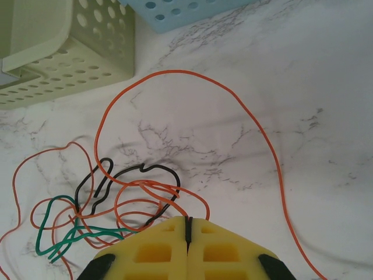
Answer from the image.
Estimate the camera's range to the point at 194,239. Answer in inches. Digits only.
2.8
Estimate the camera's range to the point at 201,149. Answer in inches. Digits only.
7.3
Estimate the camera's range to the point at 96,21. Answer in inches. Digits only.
6.6
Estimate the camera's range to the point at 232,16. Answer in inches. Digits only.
7.5
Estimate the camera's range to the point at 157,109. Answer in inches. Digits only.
8.1
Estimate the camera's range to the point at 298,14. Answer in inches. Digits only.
6.8
